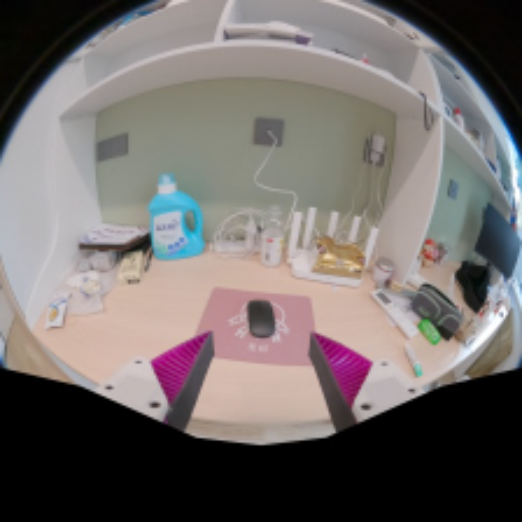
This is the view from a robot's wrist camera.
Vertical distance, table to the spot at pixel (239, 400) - 0 mm.
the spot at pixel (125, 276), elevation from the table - 30 mm.
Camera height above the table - 362 mm.
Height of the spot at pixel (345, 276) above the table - 38 mm.
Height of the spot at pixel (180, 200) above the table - 196 mm.
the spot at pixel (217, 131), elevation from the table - 407 mm.
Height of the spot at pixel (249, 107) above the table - 495 mm.
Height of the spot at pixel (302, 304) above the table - 0 mm.
